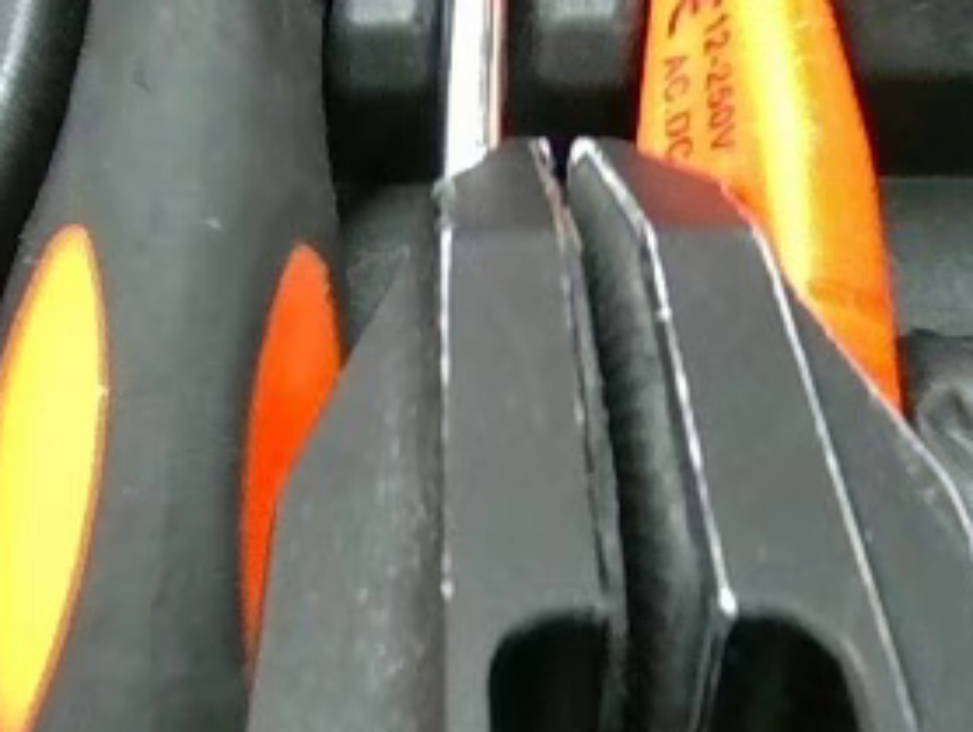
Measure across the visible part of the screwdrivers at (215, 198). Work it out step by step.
Real span ≈ 2.1 cm
Edge pixels: (50, 169), (332, 220)
Apparent span = √((332 − 50)² + (220 − 169)²) = 287 px
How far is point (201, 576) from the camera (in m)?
0.082
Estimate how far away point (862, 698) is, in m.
0.056
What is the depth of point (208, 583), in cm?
8.2
